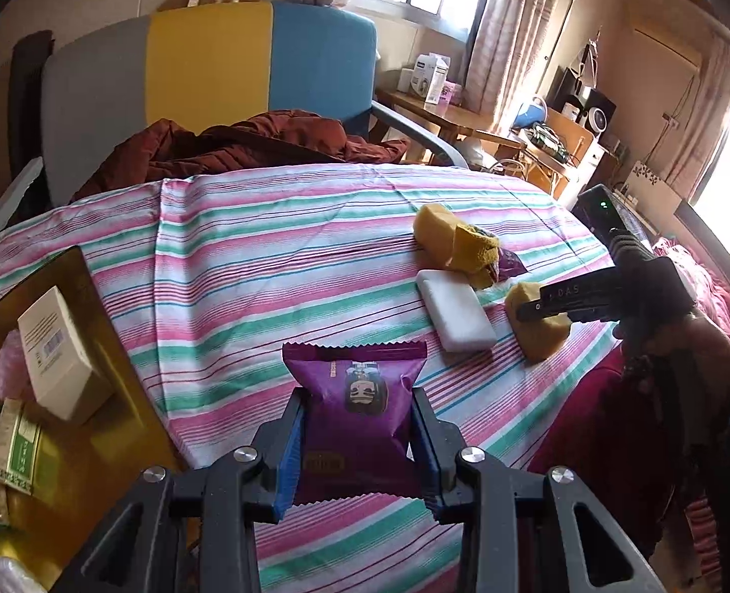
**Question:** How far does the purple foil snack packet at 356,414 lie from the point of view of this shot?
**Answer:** It's roughly 9.6 centimeters from the lens.

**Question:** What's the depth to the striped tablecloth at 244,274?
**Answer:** 28.0 centimeters or so.

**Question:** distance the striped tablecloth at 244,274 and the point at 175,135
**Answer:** They're about 43.7 centimeters apart.

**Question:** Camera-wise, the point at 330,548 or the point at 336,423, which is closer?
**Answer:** The point at 336,423 is nearer.

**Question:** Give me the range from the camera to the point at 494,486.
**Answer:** Close to 5.9 centimeters.

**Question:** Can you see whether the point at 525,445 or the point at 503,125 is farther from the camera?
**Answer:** The point at 503,125, I'd say.

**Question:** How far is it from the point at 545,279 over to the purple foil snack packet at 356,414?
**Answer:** Straight line: 42.4 centimeters.

